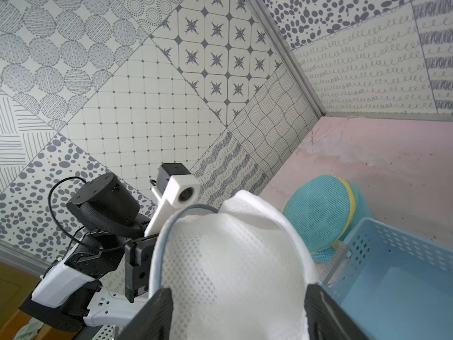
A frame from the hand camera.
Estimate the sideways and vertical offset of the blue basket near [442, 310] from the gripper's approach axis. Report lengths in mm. Shift 316 millimeters to the right and 226 millimeters down.
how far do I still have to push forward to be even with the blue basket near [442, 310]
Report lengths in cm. 14.2 centimeters.
